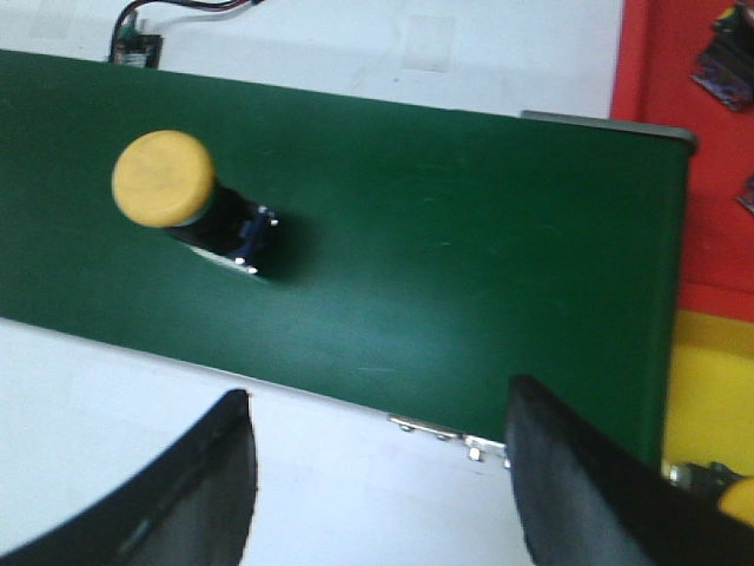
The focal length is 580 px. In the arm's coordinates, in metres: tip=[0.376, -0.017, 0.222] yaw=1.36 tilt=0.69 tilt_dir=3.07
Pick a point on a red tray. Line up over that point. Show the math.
Red tray: pixel (663, 38)
Where the gripper would land: (431, 451)
Gap right in the picture ≈ 0.154 m
Gap up in the picture ≈ 0.238 m
Picture right, in the arm's axes = (cos(yaw), sin(yaw)) = (cos(1.36), sin(1.36)) = (0.209, 0.978)
Picture up, in the arm's axes = (-sin(yaw), cos(yaw)) = (-0.978, 0.209)
Move = gap right × picture right + gap up × picture up = 0.154 × (0.209, 0.978) + 0.238 × (-0.978, 0.209) = (-0.201, 0.200) m
Target = tip + move = (0.376, -0.017) + (-0.201, 0.200) = (0.175, 0.183) m
Distance to move = √((-0.201)² + 0.200²) = 0.284 m
Already lined up (within 0.02 m)? 0.284 ≥ 0.02, so no
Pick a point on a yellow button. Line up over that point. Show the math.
Yellow button: pixel (163, 173)
Where the gripper would land: (431, 451)
Gap right in the picture ≈ -0.081 m
Gap up in the picture ≈ 0.089 m
Picture right, in the arm's axes = (cos(yaw), sin(yaw)) = (cos(1.36), sin(1.36)) = (0.209, 0.978)
Picture up, in the arm's axes = (-sin(yaw), cos(yaw)) = (-0.978, 0.209)
Move = gap right × picture right + gap up × picture up = -0.081 × (0.209, 0.978) + 0.089 × (-0.978, 0.209) = (-0.104, -0.061) m
Target = tip + move = (0.376, -0.017) + (-0.104, -0.061) = (0.272, -0.078) m
Distance to move = √((-0.104)² + (-0.061)²) = 0.121 m
Already lined up (within 0.02 m)? 0.121 ≥ 0.02, so no
